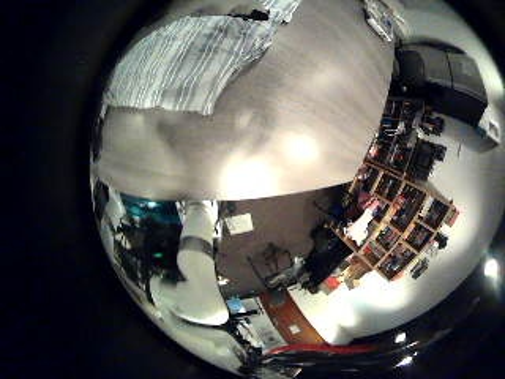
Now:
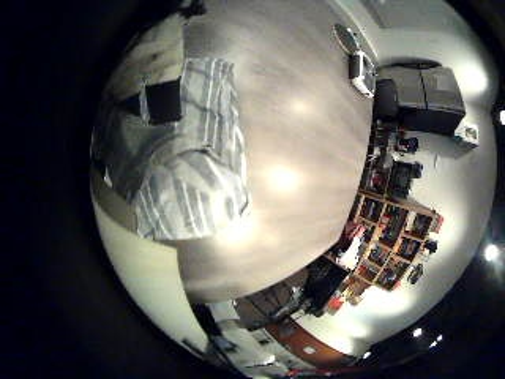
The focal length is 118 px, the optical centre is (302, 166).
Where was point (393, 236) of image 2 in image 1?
[406, 219]
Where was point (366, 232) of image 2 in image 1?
[379, 211]
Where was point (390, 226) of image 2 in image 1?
[404, 208]
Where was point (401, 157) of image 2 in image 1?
[425, 135]
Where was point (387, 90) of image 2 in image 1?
[414, 63]
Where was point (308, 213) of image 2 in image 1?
[322, 104]
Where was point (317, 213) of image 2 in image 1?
[332, 113]
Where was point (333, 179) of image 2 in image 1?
[351, 85]
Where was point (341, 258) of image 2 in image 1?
[350, 227]
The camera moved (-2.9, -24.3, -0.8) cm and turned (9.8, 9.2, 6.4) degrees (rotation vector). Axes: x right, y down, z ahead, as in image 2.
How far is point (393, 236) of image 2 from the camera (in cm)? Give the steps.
Same point in image 1: (406, 219)
Lens distortion: too large to triangulate
Depth by eye ≈ 145.3 cm
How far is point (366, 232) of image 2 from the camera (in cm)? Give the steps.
Same point in image 1: (379, 211)
Lens distortion: too large to triangulate
Depth by eye ≈ 175.3 cm
